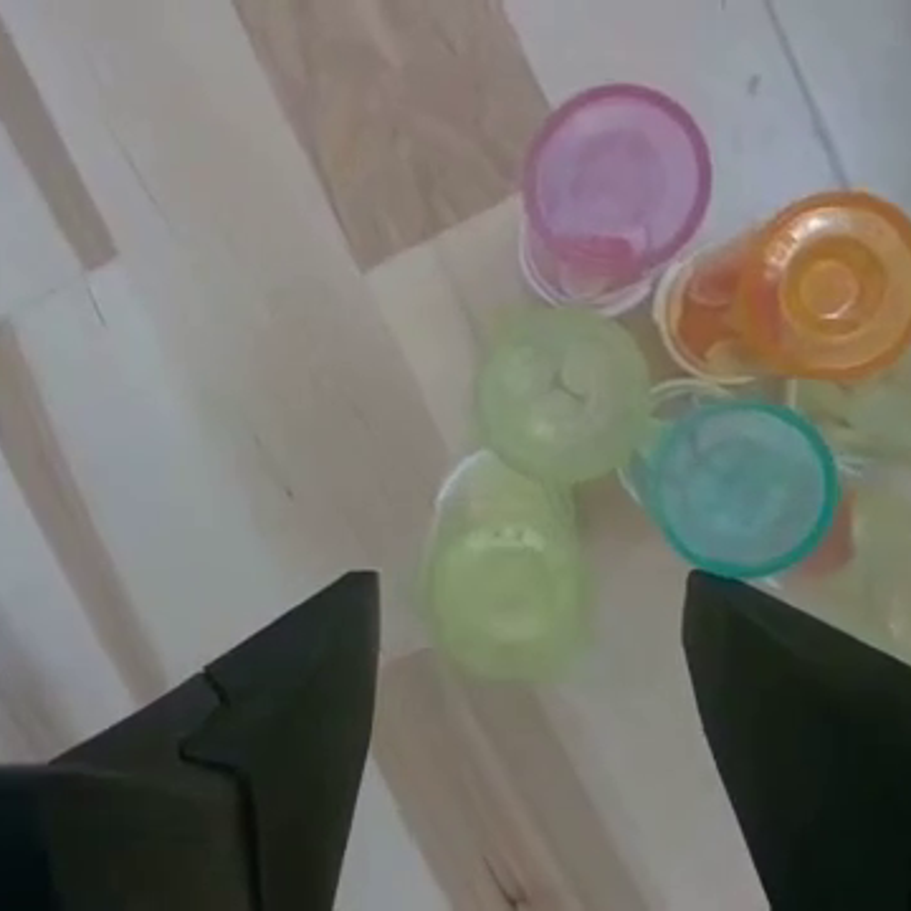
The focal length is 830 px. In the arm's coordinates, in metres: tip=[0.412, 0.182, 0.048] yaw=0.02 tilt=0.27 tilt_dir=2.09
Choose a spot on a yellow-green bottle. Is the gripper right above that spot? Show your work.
Yellow-green bottle: at (504, 570)
Going straight down, the gripper lands at: (538, 601)
Gap right in the image ~ -0.005 m
Gap up in the image ~ 0.004 m
Image right, in the arm's axes = (cos(yaw), sin(yaw)) = (cos(0.02), sin(0.02)) = (1.000, 0.020)
Image up, in the arm's axes = (-sin(yaw), cos(yaw)) = (-0.020, 1.000)
Move = gap right * image right + gap up * image up = -0.005 * (1.000, 0.020) + 0.004 * (-0.020, 1.000) = (-0.005, 0.004) m
Target = tip + move = (0.412, 0.182) + (-0.005, 0.004) = (0.407, 0.186) m
Length of the move = sqrt((-0.005)**2 + 0.004**2) = 0.006 m
Lined up (within 0.02 m)? 0.006 < 0.02, so yes
